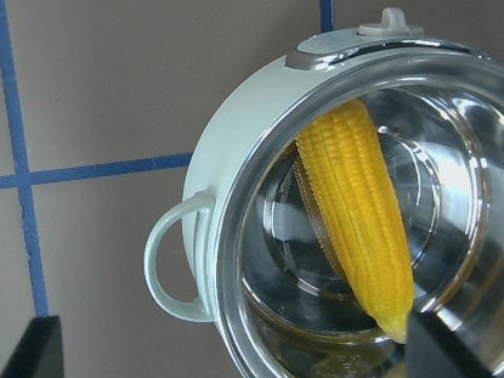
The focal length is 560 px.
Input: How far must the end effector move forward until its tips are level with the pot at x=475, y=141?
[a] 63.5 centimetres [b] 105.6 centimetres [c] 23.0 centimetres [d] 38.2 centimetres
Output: [c]
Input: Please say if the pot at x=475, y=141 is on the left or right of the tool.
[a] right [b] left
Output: [a]
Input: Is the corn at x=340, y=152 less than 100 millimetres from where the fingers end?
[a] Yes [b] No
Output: [b]
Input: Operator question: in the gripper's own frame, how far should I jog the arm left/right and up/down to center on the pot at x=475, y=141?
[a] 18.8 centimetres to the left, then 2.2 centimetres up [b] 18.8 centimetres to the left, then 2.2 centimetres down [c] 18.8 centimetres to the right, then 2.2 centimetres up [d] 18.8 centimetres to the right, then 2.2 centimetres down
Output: [c]
